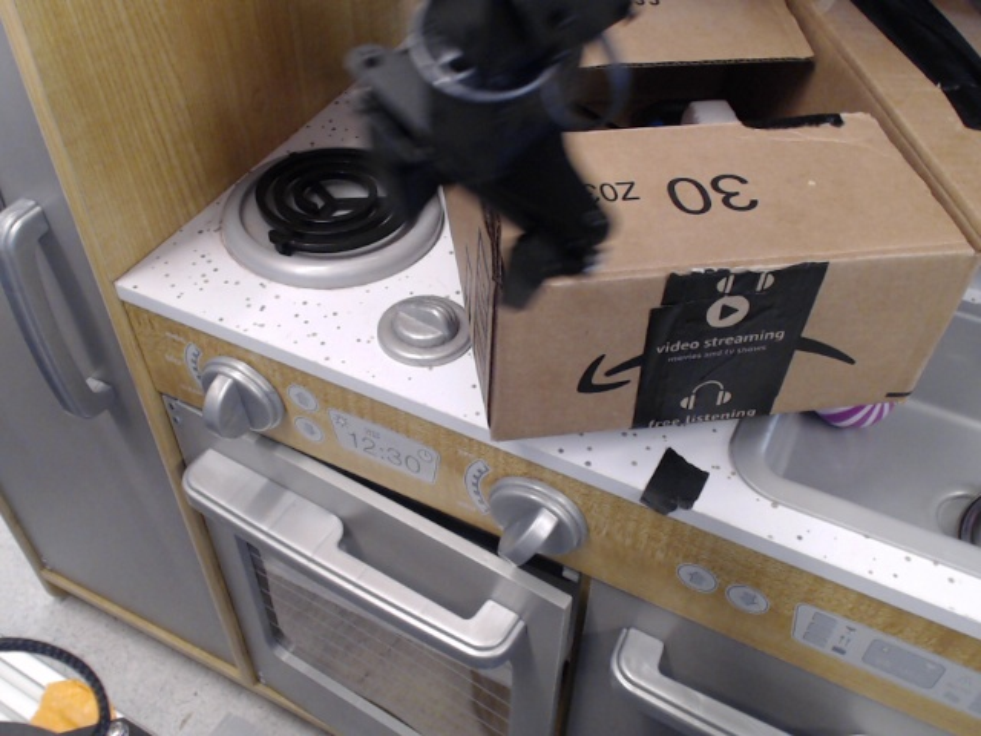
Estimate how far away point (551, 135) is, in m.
0.298
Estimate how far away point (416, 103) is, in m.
0.300
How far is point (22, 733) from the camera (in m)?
0.259
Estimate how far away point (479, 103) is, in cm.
24.9
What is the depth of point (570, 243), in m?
0.305
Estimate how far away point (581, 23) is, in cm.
23.6
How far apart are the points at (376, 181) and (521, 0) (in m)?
0.142
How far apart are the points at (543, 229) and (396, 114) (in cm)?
6.6
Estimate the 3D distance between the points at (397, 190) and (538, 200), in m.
0.077
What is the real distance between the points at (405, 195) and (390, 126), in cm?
4.2
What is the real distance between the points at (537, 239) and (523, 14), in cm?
9.5
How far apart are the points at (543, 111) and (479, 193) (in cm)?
3.9
